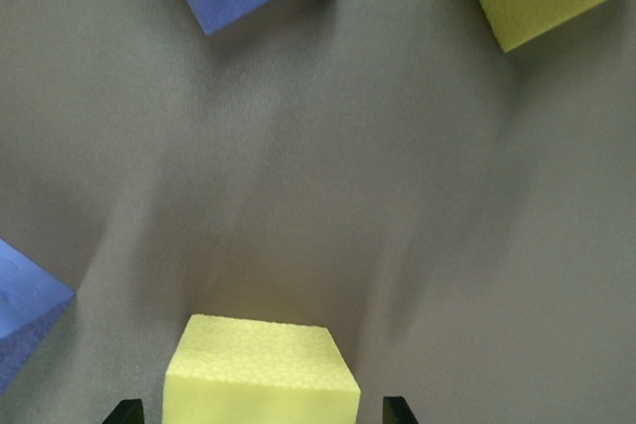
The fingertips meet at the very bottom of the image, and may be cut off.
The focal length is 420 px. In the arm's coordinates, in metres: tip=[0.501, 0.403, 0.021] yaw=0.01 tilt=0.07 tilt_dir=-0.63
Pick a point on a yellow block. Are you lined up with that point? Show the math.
Yellow block: at (261, 395)
Going straight down, the gripper lands at: (263, 406)
Offset right in the picture ~ 0.000 m
Offset up in the picture ~ 0.023 m
Picture right, in the arm's axes = (cos(yaw), sin(yaw)) = (cos(0.01), sin(0.01)) = (1.000, 0.010)
Picture up, in the arm's axes = (-sin(yaw), cos(yaw)) = (-0.010, 1.000)
Move = offset right * picture right + offset up * picture up = 0.000 * (1.000, 0.010) + 0.023 * (-0.010, 1.000) = (0.000, 0.023) m
Goal = tip + move = (0.501, 0.403) + (0.000, 0.023) = (0.501, 0.426) m
Distance to move = sqrt(0.000**2 + 0.023**2) = 0.023 m
Lined up (within 0.02 m)? 0.023 >= 0.02, so no
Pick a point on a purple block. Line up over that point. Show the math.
Purple block: at (215, 8)
Going straight down, the gripper lands at: (263, 406)
Offset right in the picture ~ -0.014 m
Offset up in the picture ~ 0.152 m
Picture right, in the arm's axes = (cos(yaw), sin(yaw)) = (cos(0.01), sin(0.01)) = (1.000, 0.010)
Picture up, in the arm's axes = (-sin(yaw), cos(yaw)) = (-0.010, 1.000)
Move = offset right * picture right + offset up * picture up = -0.014 * (1.000, 0.010) + 0.152 * (-0.010, 1.000) = (-0.016, 0.152) m
Goal = tip + move = (0.501, 0.403) + (-0.016, 0.152) = (0.485, 0.555) m
Distance to move = sqrt((-0.016)**2 + 0.152**2) = 0.153 m
Lined up already (within 0.02 m)? 0.153 >= 0.02, so no
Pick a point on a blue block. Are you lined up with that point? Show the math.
Blue block: at (2, 303)
Going straight down, the gripper lands at: (263, 406)
Offset right in the picture ~ -0.085 m
Offset up in the picture ~ 0.048 m
Picture right, in the arm's axes = (cos(yaw), sin(yaw)) = (cos(0.01), sin(0.01)) = (1.000, 0.010)
Picture up, in the arm's axes = (-sin(yaw), cos(yaw)) = (-0.010, 1.000)
Move = offset right * picture right + offset up * picture up = -0.085 * (1.000, 0.010) + 0.048 * (-0.010, 1.000) = (-0.085, 0.047) m
Goal = tip + move = (0.501, 0.403) + (-0.085, 0.047) = (0.416, 0.450) m
Distance to move = sqrt((-0.085)**2 + 0.047**2) = 0.097 m
Lined up (within 0.02 m)? 0.097 >= 0.02, so no
